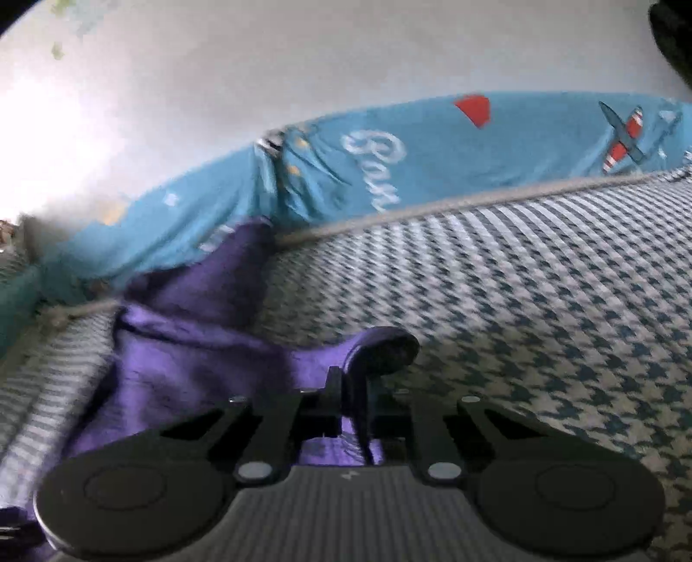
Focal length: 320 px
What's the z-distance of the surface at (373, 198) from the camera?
18.1 inches.
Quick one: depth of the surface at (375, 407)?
3.6 inches.
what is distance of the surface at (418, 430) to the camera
2.9 inches.
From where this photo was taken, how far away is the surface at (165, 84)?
17.9 inches.
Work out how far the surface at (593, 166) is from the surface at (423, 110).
11.8 inches.
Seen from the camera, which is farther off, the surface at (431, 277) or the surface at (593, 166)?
The surface at (593, 166).
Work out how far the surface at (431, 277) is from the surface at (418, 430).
10.1 inches.
